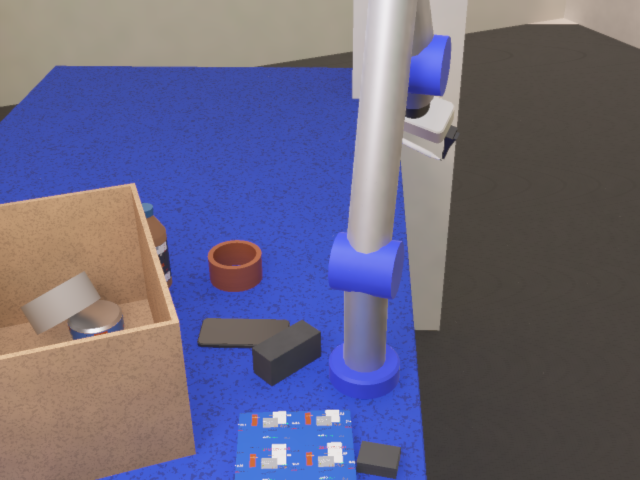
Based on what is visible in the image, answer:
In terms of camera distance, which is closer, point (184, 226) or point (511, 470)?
point (184, 226)

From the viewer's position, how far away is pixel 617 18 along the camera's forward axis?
16.276 ft

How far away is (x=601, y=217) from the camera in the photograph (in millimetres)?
3133

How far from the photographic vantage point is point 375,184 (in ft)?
3.387

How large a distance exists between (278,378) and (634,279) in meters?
1.958

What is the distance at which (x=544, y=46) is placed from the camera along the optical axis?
4.903 meters

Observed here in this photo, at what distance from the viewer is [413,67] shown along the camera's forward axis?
41.04 inches

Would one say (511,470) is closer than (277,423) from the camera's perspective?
No

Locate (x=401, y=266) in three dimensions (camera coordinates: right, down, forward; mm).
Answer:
(112, 36, 1106)

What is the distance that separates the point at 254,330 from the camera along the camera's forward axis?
1.282 metres

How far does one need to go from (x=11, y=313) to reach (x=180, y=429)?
427mm

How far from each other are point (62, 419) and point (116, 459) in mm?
101

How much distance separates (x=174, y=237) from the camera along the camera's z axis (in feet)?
5.065

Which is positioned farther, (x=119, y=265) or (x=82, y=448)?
(x=119, y=265)

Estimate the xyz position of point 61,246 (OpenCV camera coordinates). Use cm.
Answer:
(-40.7, 1.0, 126.6)

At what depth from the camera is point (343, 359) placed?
3.867ft

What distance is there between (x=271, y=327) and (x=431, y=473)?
951mm
